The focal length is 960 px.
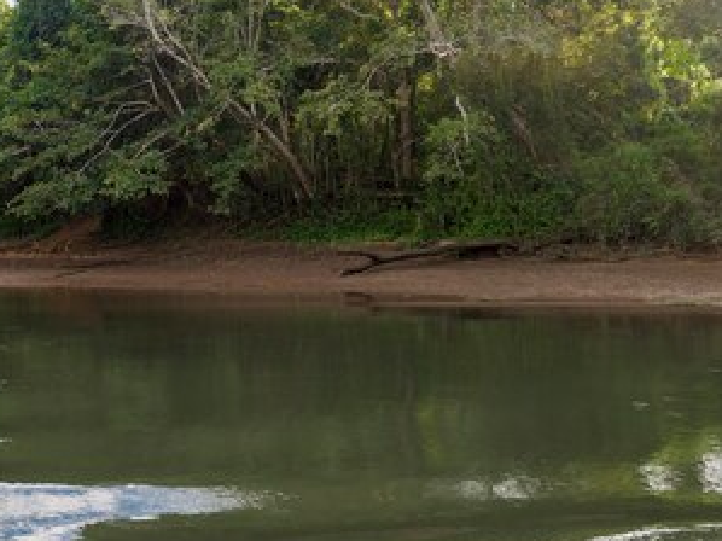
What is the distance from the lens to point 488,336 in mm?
9318

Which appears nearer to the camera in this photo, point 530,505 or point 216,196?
point 530,505

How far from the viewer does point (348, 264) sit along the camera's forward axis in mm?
17242

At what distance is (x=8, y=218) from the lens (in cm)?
2530

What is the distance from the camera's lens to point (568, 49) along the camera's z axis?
17.6 m

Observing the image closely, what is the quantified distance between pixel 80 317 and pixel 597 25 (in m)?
11.3

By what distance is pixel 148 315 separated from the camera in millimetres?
11635

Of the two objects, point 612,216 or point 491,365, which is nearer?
point 491,365

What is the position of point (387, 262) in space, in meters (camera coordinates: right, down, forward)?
(0.43, -0.17, 17.09)

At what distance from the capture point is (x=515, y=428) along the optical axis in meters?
5.18

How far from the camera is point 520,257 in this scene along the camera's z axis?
16.5 m

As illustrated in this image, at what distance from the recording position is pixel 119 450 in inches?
177

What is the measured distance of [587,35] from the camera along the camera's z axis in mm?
17906

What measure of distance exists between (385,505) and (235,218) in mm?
18149

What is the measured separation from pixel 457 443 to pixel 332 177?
15.7m

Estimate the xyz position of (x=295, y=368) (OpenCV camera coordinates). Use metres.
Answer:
(-0.50, 0.73, 7.26)

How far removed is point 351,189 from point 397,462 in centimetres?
1589

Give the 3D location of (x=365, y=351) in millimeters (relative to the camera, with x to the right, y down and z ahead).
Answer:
(22, 671, 8258)

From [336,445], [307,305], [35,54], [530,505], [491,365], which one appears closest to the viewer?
[530,505]

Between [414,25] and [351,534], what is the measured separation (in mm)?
16150

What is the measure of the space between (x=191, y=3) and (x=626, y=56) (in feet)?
26.7

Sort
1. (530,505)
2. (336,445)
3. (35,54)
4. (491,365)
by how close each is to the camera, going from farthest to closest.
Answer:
(35,54) → (491,365) → (336,445) → (530,505)

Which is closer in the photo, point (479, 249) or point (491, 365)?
point (491, 365)
